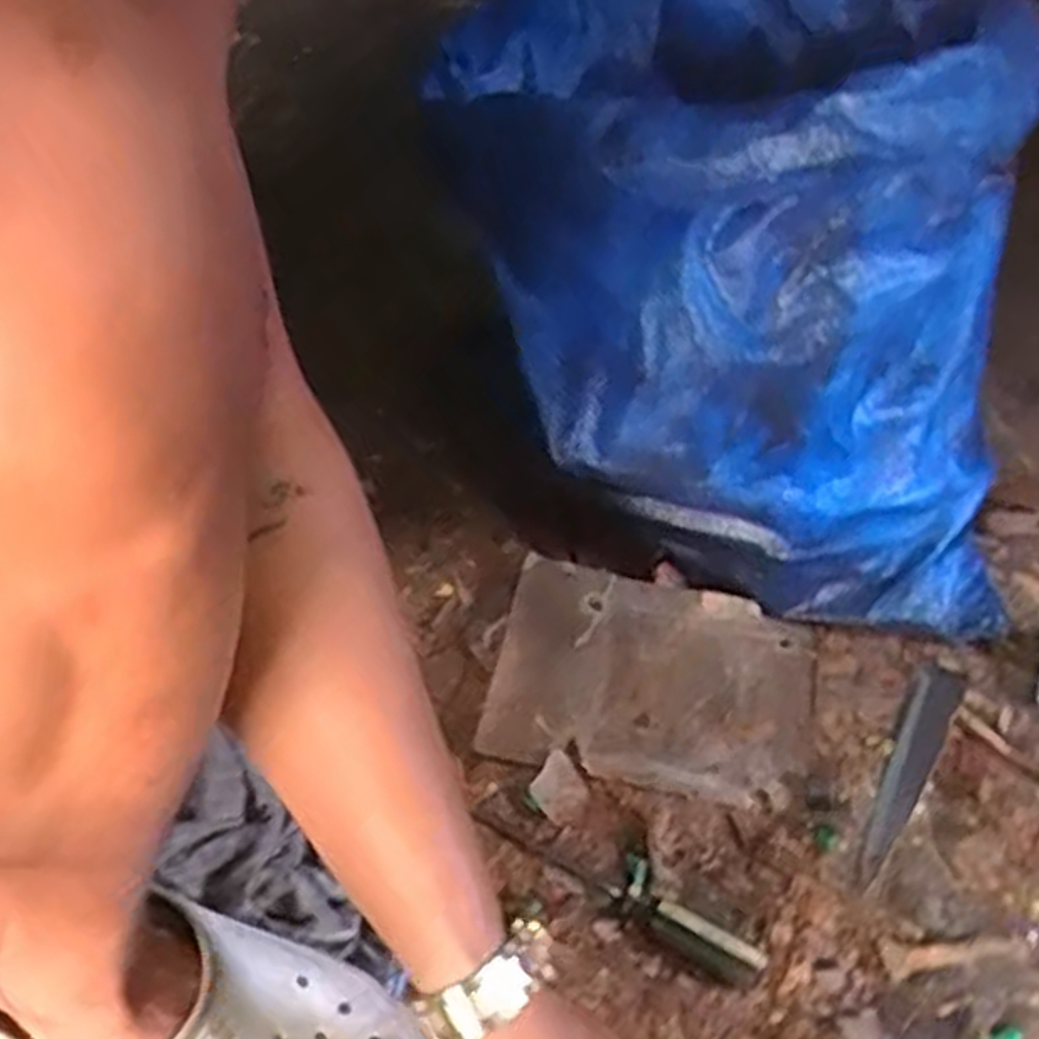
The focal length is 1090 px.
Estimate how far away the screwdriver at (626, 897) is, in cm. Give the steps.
Edge pixels: (480, 812), (730, 988)
True size across the view ≈ 17.6 cm
Apparent size = sqrt((730 - 480)^2 + (988 - 812)^2) = 306 px
Depth = focal length * true size / apparent size = 1090 * 17.6 / 306 = 62.7 cm
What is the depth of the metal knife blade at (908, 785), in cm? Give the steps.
Edge pixels: (946, 668), (859, 886)
True size across the view ≈ 15.1 cm
Apparent size = sqrt((946 - 859)^2 + (886 - 668)^2) = 235 px
Depth = focal length * true size / apparent size = 1090 * 15.1 / 235 = 70.0 cm
